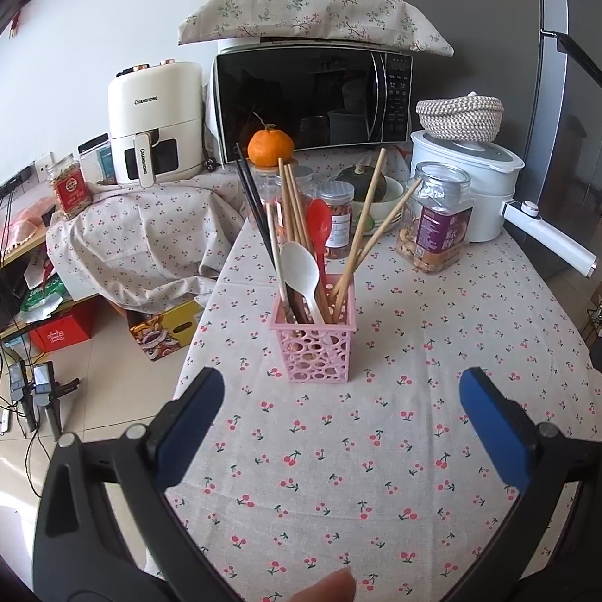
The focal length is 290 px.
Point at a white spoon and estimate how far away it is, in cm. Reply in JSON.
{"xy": [300, 266], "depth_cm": 27.2}
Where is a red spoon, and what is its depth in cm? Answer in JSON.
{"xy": [318, 218], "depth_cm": 27.8}
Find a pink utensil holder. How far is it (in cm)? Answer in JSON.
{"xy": [315, 352], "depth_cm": 27.0}
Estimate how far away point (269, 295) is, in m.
0.410
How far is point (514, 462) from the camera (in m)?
0.062
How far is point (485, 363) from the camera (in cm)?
32.5
